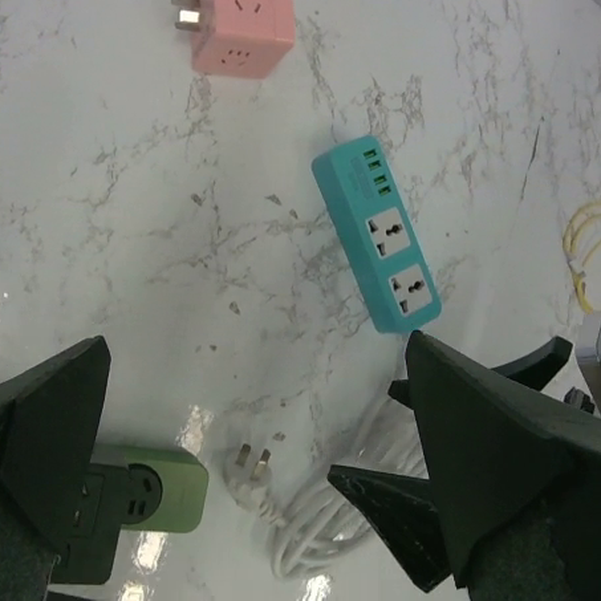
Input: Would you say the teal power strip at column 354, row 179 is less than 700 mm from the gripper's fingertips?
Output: yes
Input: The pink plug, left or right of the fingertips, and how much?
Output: Roughly 14 mm to the left.
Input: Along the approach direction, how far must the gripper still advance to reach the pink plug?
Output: 277 mm from the fingertips.
